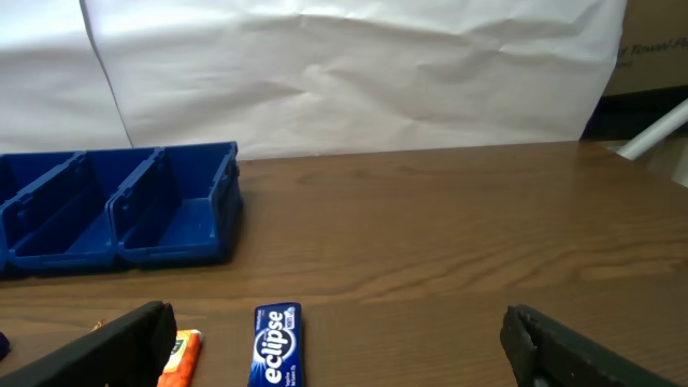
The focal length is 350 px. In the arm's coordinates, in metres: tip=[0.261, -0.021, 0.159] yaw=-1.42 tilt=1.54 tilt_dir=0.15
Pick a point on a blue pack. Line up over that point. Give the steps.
Blue pack: pixel (275, 366)
Spot straight below the gripper: below the picture
Offset right in the picture ≈ -0.052 m
Offset up in the picture ≈ 0.082 m
Picture right, in the arm's axes = (cos(yaw), sin(yaw)) = (cos(-1.42), sin(-1.42)) = (0.150, -0.989)
Picture up, in the arm's axes = (-sin(yaw), cos(yaw)) = (0.989, 0.150)
Move = offset right * picture right + offset up * picture up = -0.052 * (0.150, -0.989) + 0.082 * (0.989, 0.150) = (0.073, 0.064) m
New position = tip + move = (0.261, -0.021) + (0.073, 0.064) = (0.334, 0.043) m
Distance to move = sqrt(0.073^2 + 0.064^2) = 0.097 m
Lined up before moving (within 0.02 m)? 0.097 >= 0.02, so no
